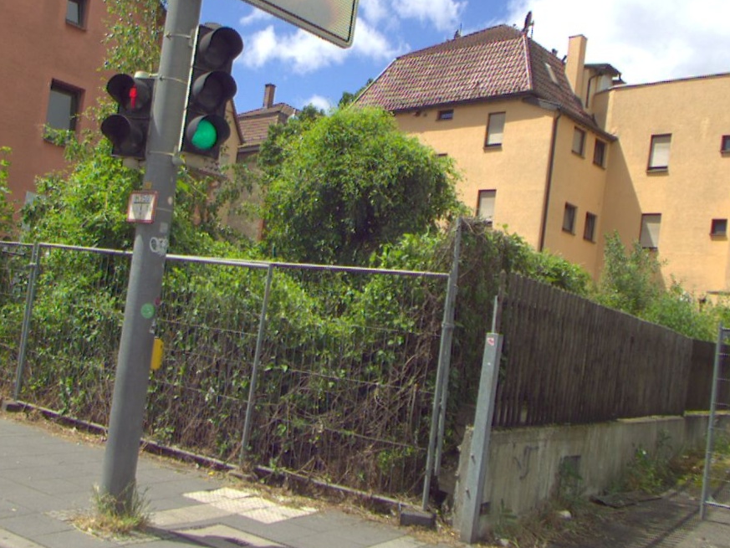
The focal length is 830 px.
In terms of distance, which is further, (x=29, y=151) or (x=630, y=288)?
(x=630, y=288)

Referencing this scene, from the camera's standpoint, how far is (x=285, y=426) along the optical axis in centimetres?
744

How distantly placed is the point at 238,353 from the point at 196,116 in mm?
3084

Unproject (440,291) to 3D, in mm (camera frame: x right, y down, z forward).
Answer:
(592, 139, 6817)

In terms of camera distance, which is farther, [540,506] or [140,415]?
[540,506]

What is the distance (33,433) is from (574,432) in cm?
543

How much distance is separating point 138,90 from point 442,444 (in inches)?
137

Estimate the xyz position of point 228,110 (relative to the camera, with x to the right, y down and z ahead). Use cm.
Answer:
(-89, -101, 530)

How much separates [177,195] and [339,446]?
2.84 metres

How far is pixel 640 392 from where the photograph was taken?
1060cm

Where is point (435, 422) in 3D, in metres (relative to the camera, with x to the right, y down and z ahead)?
(0.56, 1.16, 6.80)

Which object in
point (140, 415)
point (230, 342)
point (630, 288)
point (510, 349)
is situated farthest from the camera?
point (630, 288)

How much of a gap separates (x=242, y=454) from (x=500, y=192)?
1118 inches

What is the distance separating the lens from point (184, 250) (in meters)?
9.45

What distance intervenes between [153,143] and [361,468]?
3210mm

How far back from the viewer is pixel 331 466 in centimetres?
718

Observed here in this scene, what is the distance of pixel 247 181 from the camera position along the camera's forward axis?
41.7 ft

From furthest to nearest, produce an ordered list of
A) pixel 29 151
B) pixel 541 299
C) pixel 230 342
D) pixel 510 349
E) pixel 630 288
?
pixel 630 288 → pixel 29 151 → pixel 230 342 → pixel 541 299 → pixel 510 349

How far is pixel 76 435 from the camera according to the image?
8384mm

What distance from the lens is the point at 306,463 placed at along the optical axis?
729cm

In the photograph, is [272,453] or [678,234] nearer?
[272,453]

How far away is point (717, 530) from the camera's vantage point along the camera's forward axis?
28.3 ft

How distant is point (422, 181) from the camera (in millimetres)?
12230
